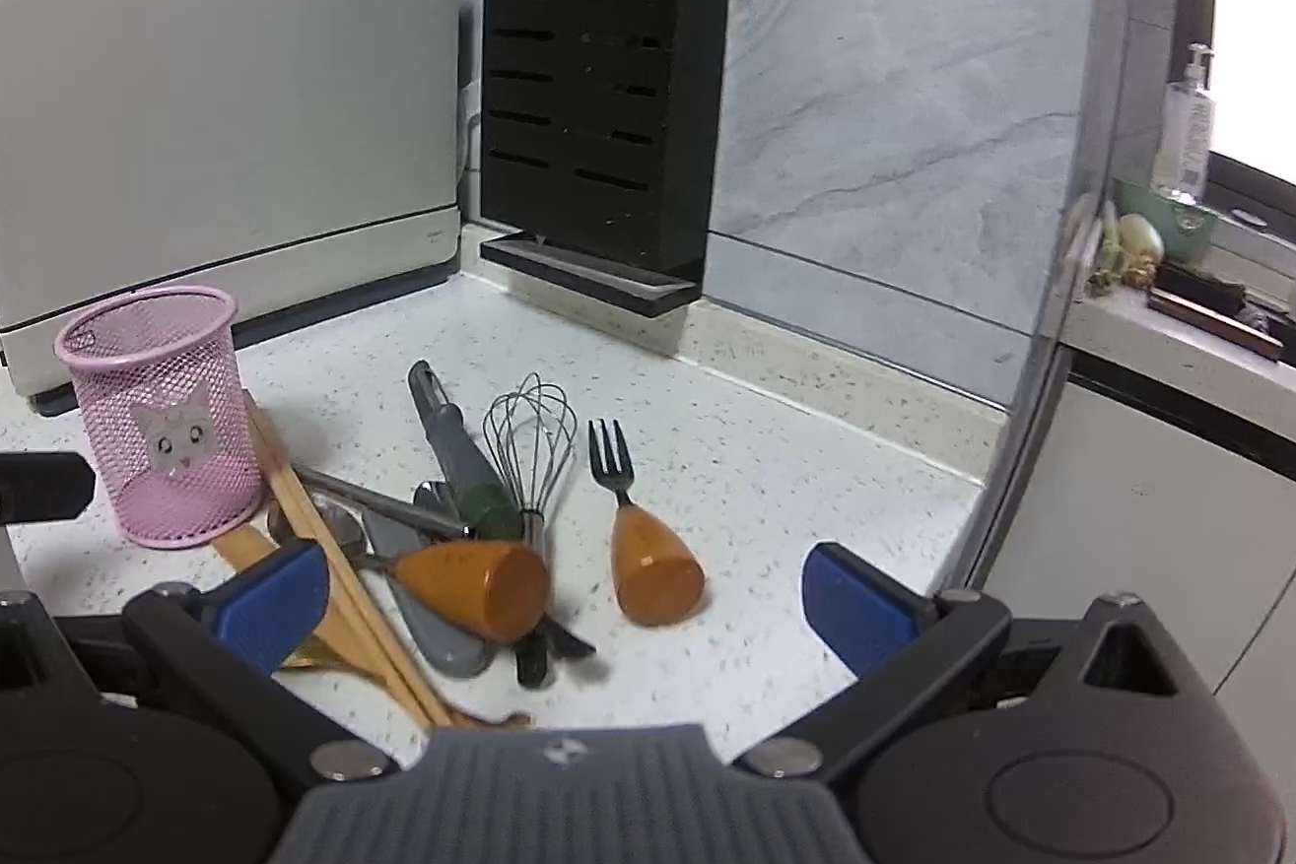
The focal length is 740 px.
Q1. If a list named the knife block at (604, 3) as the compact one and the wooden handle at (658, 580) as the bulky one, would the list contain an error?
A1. yes

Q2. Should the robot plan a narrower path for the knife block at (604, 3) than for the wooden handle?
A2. no

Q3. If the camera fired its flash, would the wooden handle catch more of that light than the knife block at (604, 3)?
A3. yes

